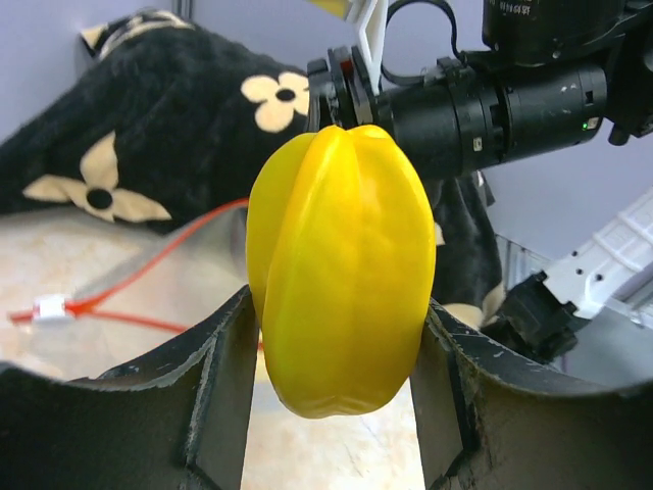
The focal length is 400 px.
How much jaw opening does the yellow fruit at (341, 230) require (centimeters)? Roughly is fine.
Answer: 5 cm
